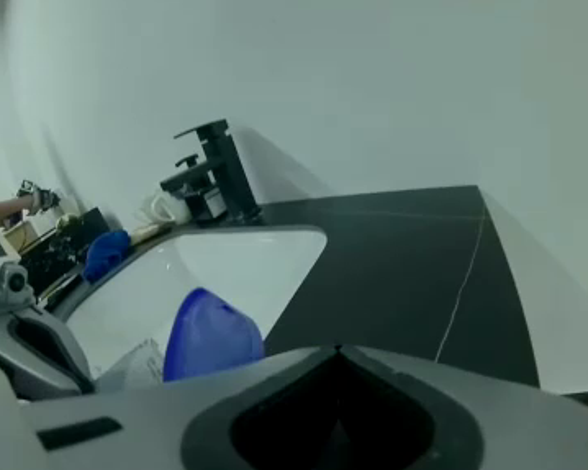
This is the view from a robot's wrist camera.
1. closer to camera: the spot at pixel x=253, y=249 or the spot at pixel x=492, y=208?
spot at pixel x=492, y=208
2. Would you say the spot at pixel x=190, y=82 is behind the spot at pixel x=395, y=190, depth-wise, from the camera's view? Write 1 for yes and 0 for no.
1
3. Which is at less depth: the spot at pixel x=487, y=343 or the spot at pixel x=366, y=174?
spot at pixel x=487, y=343
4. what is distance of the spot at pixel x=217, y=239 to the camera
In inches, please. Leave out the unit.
19.0
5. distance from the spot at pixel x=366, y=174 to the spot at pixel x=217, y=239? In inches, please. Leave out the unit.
12.0
